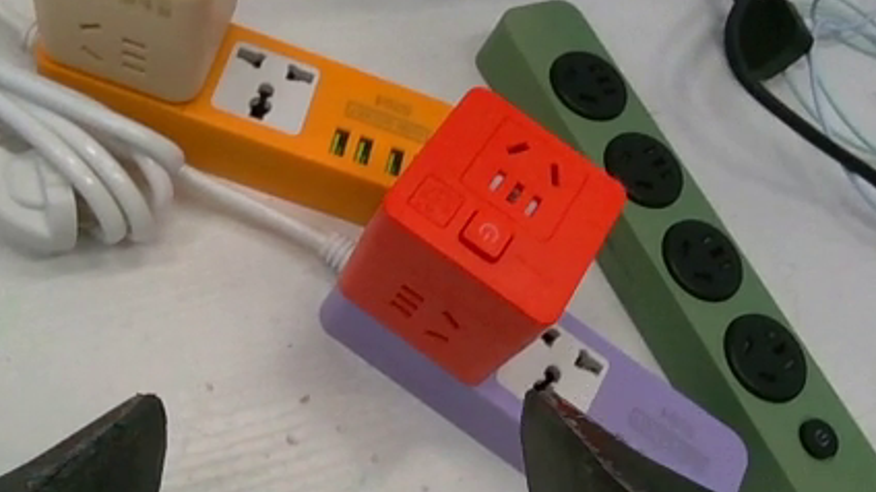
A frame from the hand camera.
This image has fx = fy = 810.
Question: If someone accidentally deleted half the image and the orange power strip vanished, which half went, right or left?
Answer: Left.

Question: Is the list [the orange power strip, the red cube socket] already sorted by image x from smallest to largest, with x growing rightward?
Answer: Yes.

